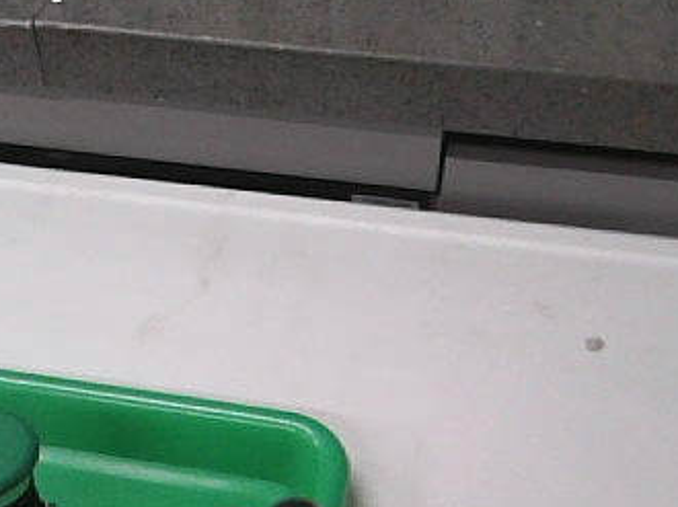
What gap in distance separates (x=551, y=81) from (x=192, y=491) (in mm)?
267

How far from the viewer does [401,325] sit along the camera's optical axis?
51.0 cm

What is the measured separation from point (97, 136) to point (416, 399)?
259mm

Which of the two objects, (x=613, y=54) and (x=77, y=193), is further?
(x=77, y=193)

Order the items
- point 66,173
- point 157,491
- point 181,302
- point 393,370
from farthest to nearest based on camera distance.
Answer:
point 66,173 → point 181,302 → point 393,370 → point 157,491

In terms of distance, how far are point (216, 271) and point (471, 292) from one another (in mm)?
134

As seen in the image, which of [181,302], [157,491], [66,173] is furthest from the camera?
[66,173]

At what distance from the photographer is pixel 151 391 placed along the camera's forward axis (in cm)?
43.0

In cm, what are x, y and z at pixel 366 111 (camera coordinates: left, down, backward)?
(-1.4, -7.5, -54.3)

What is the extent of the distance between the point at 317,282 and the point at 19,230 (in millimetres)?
172

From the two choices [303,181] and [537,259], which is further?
[303,181]

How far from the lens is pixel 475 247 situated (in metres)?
0.562

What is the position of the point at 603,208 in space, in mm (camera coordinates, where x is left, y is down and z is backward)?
(-145, -24, -578)

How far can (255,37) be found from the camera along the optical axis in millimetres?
534

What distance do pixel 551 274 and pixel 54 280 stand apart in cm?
26.3

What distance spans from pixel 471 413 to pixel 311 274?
121 mm

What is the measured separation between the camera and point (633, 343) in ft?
1.665

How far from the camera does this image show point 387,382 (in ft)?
1.570

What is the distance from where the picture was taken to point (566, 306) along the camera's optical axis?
0.526 m

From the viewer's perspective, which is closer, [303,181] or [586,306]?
[586,306]

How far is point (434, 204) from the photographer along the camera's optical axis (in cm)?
59.7

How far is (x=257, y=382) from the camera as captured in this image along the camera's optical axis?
474 mm

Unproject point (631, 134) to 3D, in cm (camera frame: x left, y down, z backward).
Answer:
(-14.6, -5.9, -52.9)
